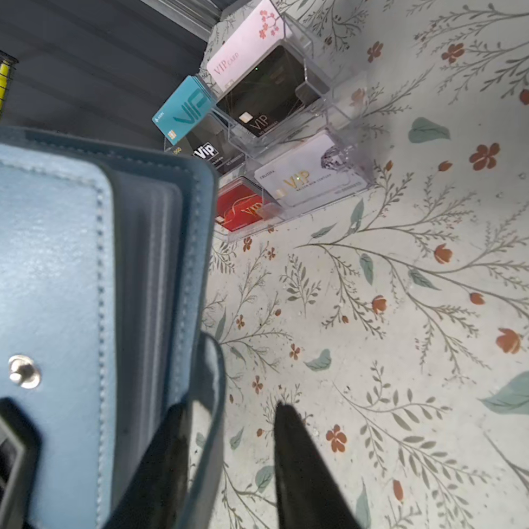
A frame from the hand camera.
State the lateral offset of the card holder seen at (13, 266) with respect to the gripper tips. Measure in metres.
0.048 left
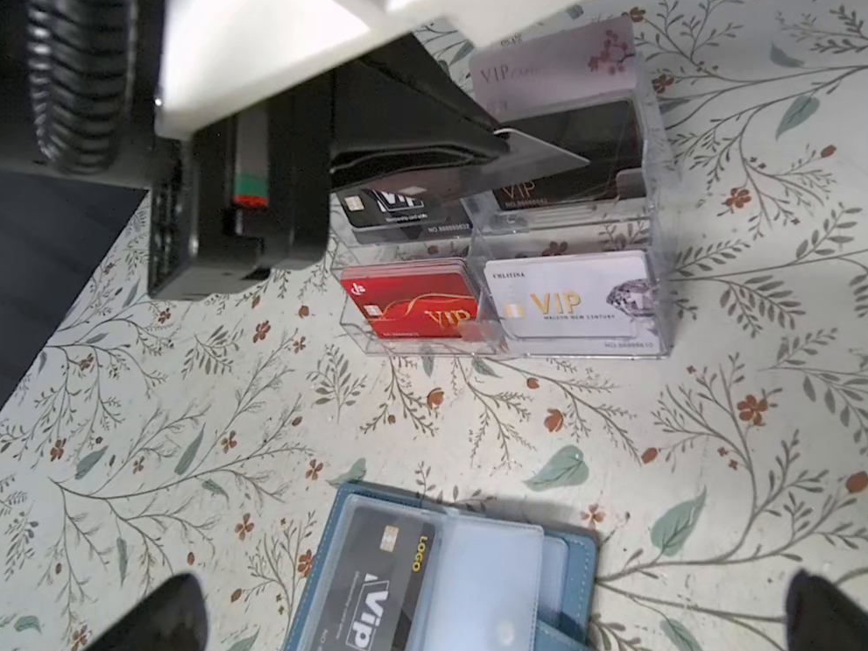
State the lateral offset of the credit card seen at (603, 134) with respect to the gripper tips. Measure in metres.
0.053 right
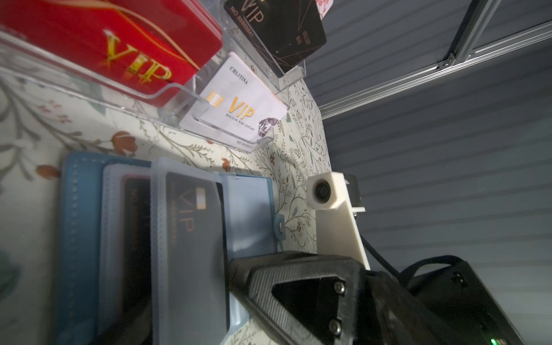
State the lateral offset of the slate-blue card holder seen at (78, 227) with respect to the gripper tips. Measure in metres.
0.074 left
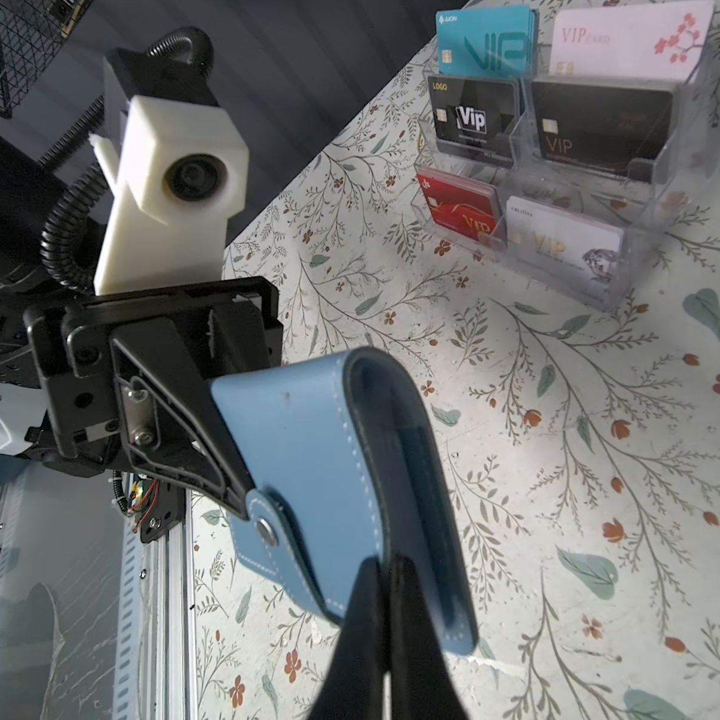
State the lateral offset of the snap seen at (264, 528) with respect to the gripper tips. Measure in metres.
0.039 left
